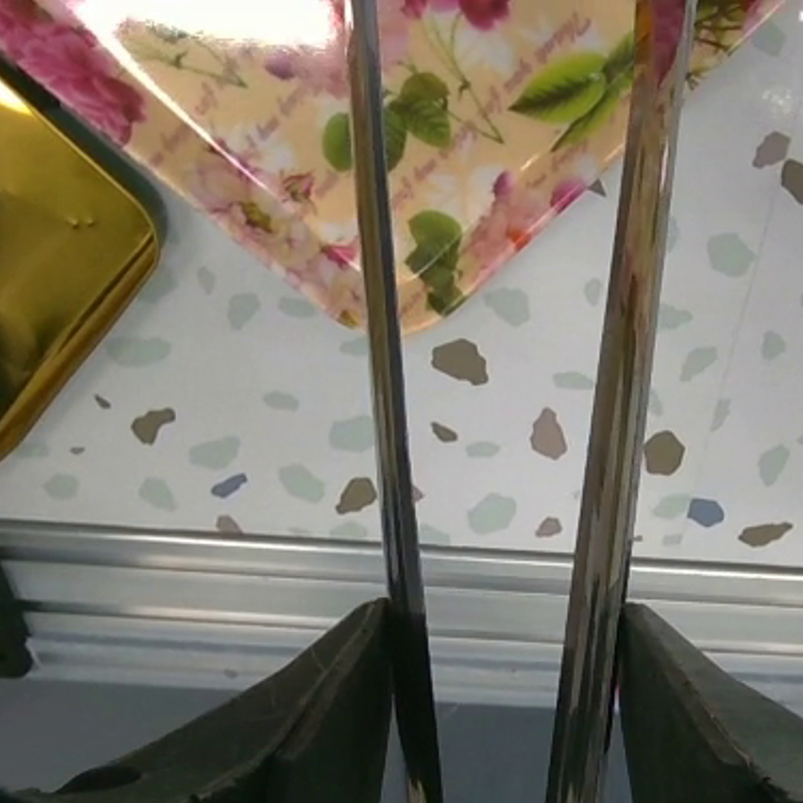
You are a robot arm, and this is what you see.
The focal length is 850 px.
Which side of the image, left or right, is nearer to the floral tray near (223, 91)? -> Left
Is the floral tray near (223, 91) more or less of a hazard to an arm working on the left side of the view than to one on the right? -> More
